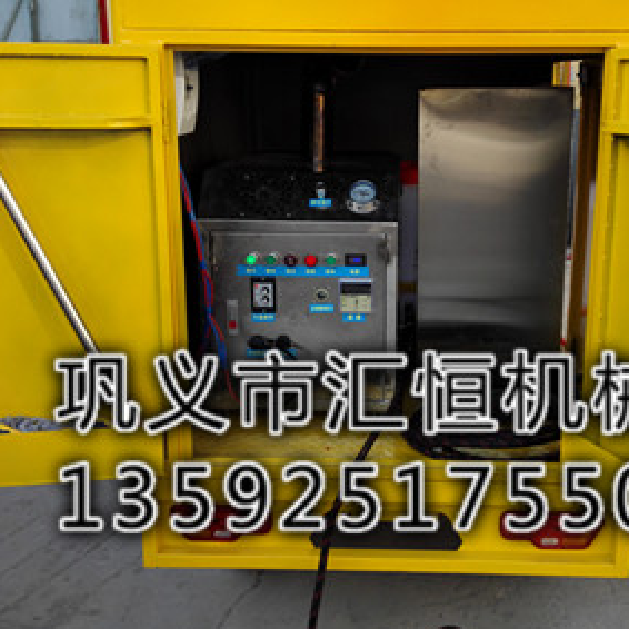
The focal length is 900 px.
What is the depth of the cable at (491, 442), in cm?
206.3
